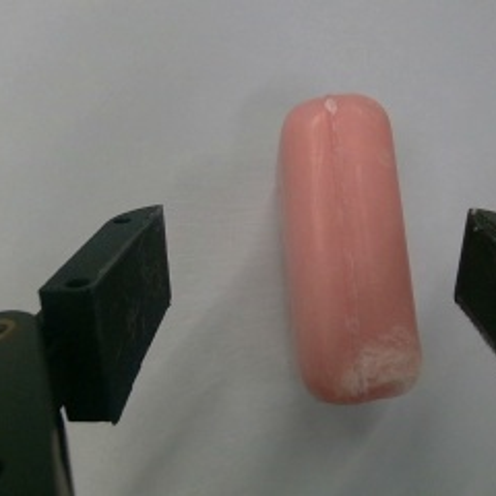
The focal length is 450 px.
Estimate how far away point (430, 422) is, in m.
0.154
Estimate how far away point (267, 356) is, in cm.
15.6
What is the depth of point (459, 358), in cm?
15.9
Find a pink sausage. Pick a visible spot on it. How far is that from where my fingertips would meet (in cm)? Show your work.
Where the fingertips would meet: at (305, 228), depth ≈ 10.8 cm
Pink sausage: at (348, 249), depth ≈ 10.9 cm
Ahead = object depth − fingertip depth = 10.9 − 10.8 = 0.1 cm
Right of the fingertips ≈ 1.1 cm
Down from the fingertips ≈ 0.5 cm
Distance = √(ahead² + right² + down²) = √(0.1² + 1.1² + 0.5²) = 1.2 cm
